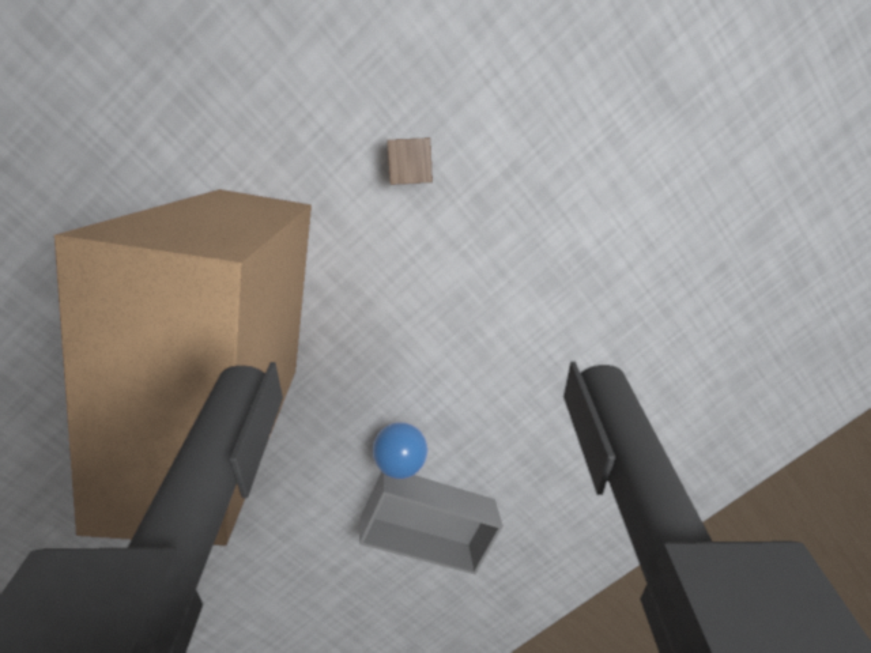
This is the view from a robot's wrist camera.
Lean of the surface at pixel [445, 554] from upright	0°
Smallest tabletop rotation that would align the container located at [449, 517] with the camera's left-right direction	23°
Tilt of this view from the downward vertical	21°
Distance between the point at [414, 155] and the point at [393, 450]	20.7 centimetres
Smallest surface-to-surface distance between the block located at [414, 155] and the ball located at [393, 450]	17.9 centimetres
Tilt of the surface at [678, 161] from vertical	90°
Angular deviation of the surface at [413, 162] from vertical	90°
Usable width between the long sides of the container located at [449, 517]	4.9 centimetres
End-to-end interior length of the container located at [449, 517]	10.0 centimetres
